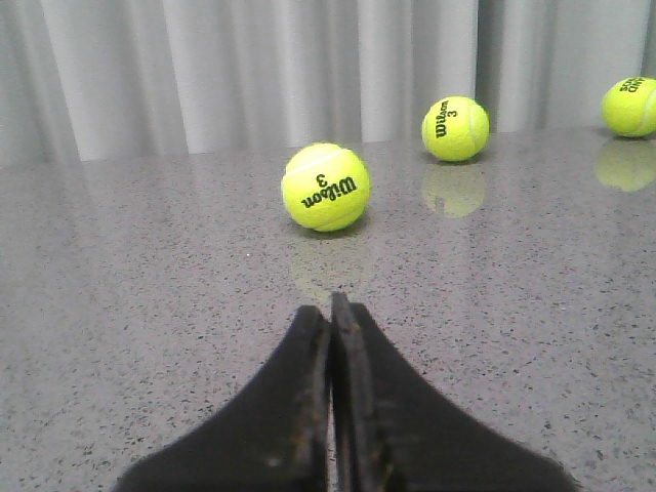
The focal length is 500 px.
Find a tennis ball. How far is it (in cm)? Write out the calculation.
Pixel: (324, 185)
Edges: (311, 229), (339, 146)
Apparent size = sqrt((339 - 311)^2 + (229 - 146)^2) = 88 px
Actual size: about 6.4 cm
Distance from the camera = focal length * actual size / apparent size = 500 * 6.4 / 88 = 36.4 cm
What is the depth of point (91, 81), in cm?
61.7
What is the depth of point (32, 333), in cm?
29.1
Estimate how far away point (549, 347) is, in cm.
24.2
